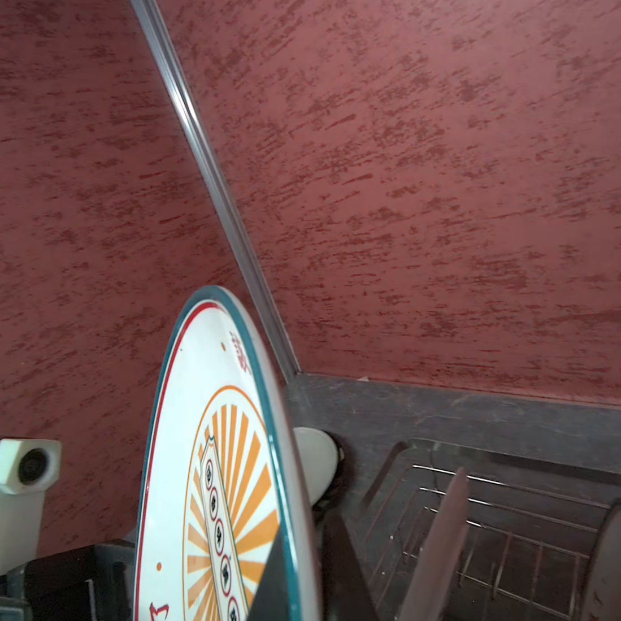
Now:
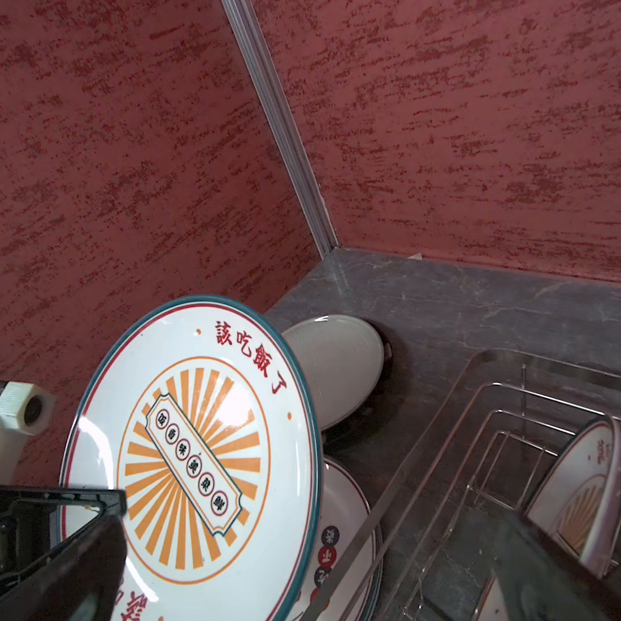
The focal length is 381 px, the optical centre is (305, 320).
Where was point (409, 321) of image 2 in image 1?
[358, 430]
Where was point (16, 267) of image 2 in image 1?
[30, 392]
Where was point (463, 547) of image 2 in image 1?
[401, 604]
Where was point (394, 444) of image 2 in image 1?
[347, 530]
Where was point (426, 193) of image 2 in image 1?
[365, 330]
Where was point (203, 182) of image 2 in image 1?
hidden
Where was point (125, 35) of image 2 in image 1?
[141, 222]
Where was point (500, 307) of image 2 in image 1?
[426, 415]
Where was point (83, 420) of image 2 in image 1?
moved
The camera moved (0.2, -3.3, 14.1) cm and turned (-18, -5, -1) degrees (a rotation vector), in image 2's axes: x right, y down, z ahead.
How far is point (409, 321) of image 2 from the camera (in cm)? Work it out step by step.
In image 1: (358, 430)
Lens distortion: small, but non-square pixels can throw off triangulation
Depth by eye: about 56.4 cm
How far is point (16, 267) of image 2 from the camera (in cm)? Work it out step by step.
In image 1: (30, 392)
Lens distortion: small
Corrected for the turn = (30, 392) rotated by (18, 5, 1) degrees = (79, 266)
Disparity in x = 79 - 16 = 63 px
Pixels from centre = 79 - 305 = -226 px
Depth = (focal length * move right - pixels from centre * move ahead) / disparity = (381 * 0.2 - (-226) * 14.1) / 63 = (76.2 - (-3186.6)) / 63 = 3262.8 / 63 = 51.8 cm
